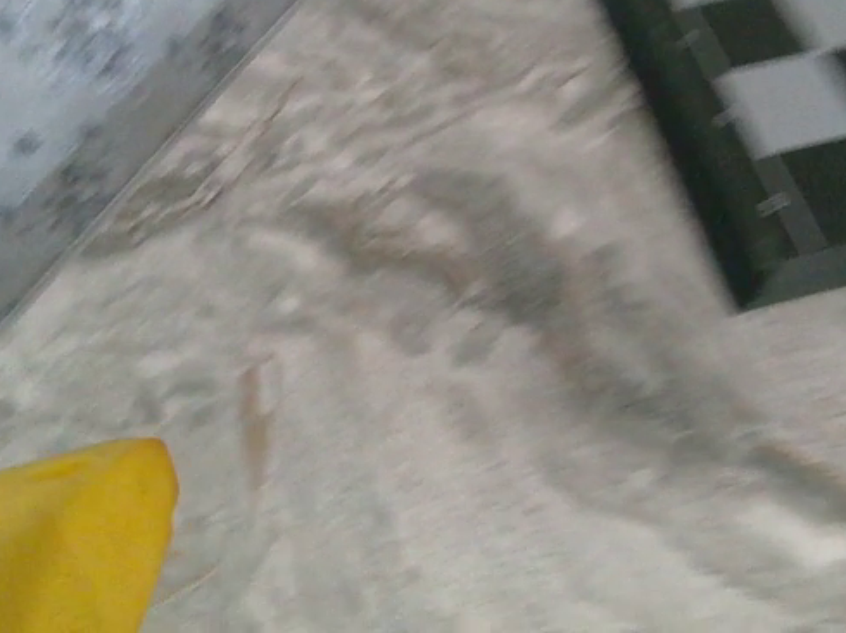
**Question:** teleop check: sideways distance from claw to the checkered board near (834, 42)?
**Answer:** 12.7 cm right

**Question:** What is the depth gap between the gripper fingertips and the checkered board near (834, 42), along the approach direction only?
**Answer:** 20.1 cm

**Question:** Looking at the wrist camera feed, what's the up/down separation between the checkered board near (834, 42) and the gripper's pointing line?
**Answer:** 2.1 cm up

